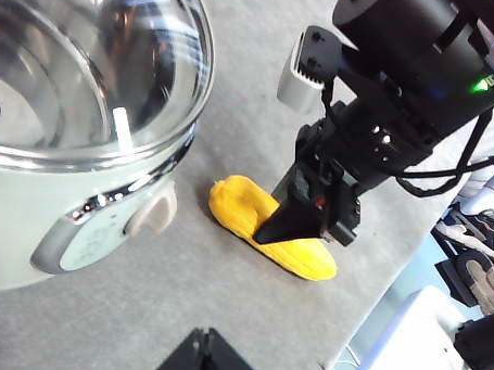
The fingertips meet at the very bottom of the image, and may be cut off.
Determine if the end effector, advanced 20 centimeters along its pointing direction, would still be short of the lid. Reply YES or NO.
YES

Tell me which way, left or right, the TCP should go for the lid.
left

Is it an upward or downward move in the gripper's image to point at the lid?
up

